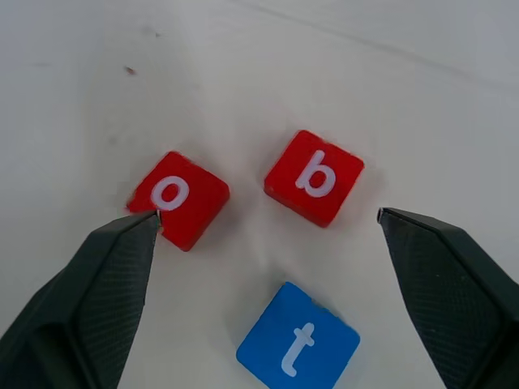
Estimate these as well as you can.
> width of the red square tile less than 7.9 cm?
yes
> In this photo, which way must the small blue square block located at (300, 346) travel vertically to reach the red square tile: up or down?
up
